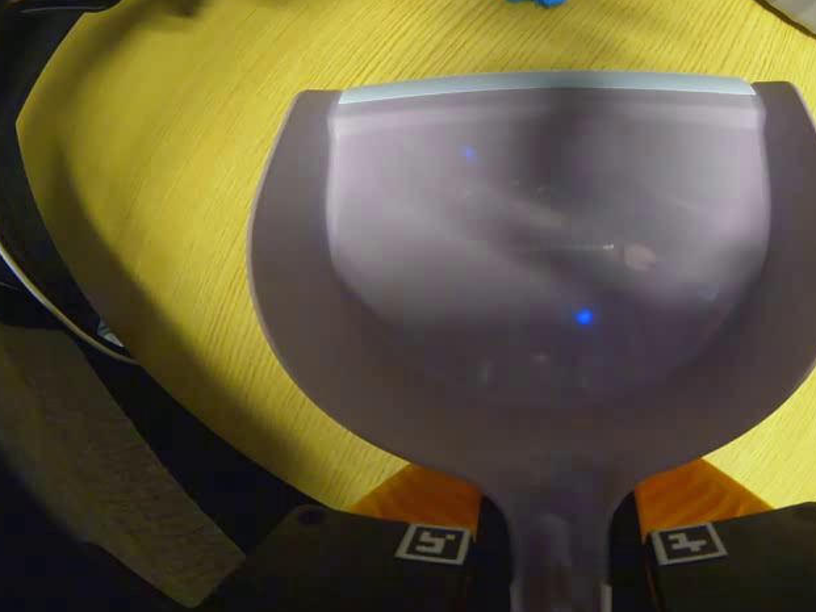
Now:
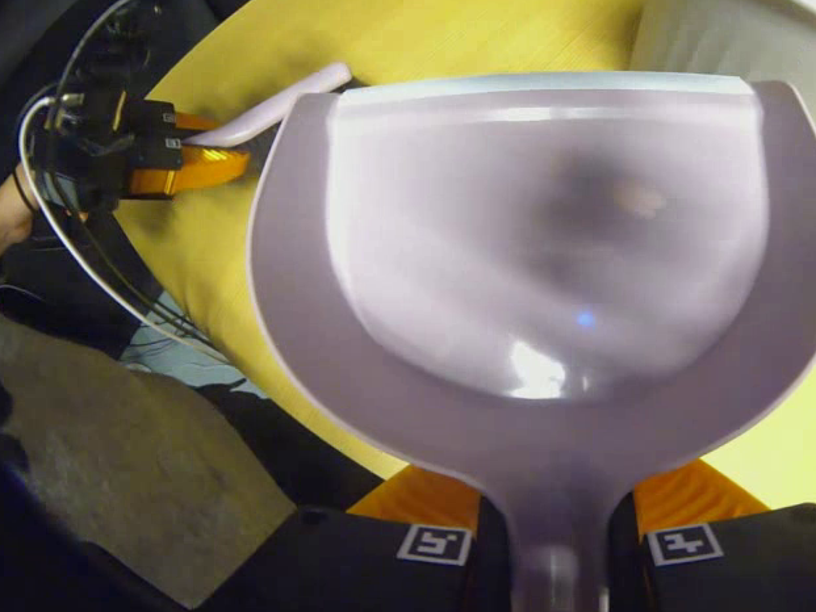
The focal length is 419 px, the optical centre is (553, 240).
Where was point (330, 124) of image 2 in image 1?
moved
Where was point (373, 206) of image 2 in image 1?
moved
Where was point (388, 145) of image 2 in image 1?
moved
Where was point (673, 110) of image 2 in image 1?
moved
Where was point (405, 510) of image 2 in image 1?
on the gripper
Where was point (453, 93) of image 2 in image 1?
moved
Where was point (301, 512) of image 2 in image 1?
on the gripper
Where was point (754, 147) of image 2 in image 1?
moved
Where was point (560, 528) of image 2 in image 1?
on the gripper
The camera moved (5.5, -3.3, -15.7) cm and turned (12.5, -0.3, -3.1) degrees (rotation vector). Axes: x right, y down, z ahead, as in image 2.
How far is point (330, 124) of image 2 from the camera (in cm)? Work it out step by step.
In image 1: it moved, so can't triangulate
Depth: about 15.7 cm
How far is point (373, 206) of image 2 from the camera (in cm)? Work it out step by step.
In image 1: it moved, so can't triangulate
Depth: about 15.7 cm
